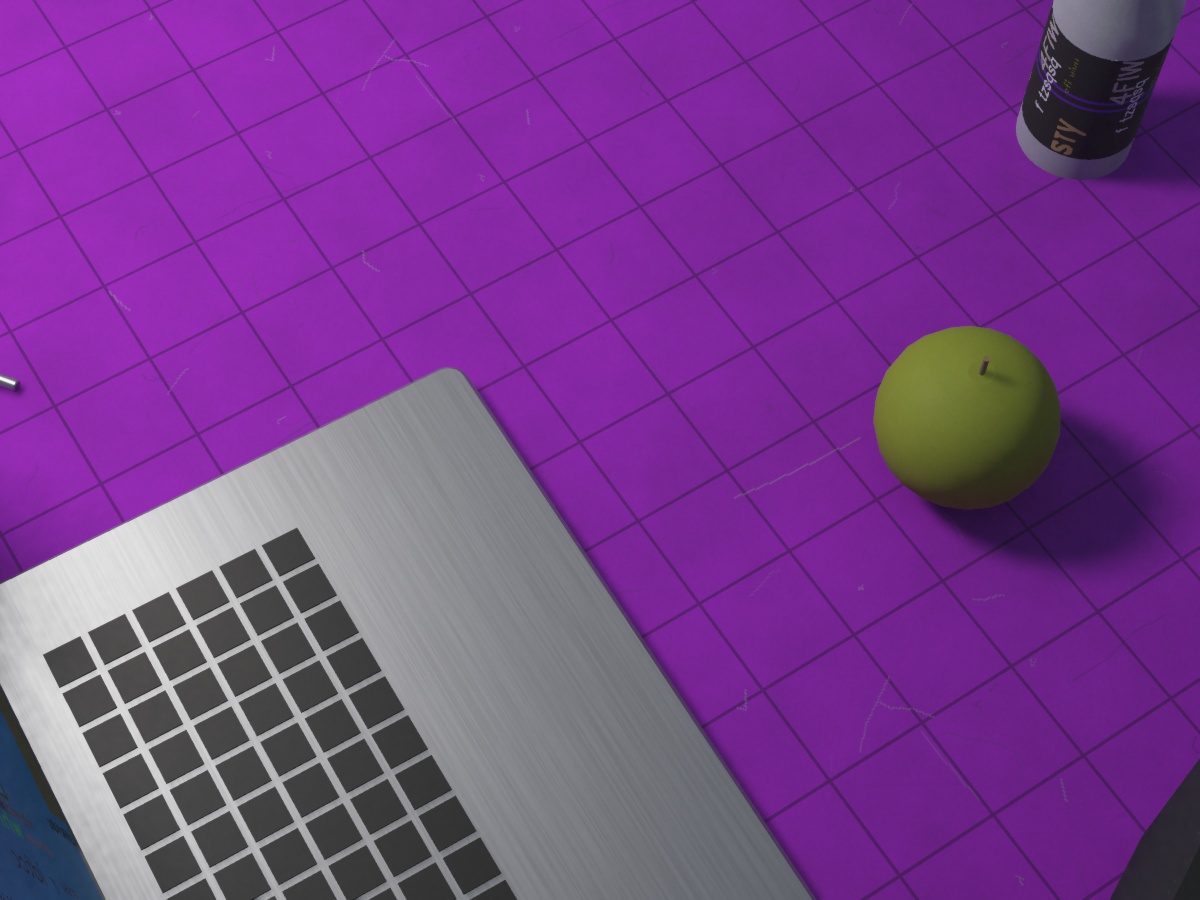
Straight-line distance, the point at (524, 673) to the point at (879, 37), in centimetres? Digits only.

37.7

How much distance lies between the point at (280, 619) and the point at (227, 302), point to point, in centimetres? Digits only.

16.5

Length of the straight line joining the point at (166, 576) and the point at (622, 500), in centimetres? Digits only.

18.9

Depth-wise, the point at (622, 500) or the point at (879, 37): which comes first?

point at (622, 500)

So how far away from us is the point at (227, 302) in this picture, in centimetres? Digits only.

88.8

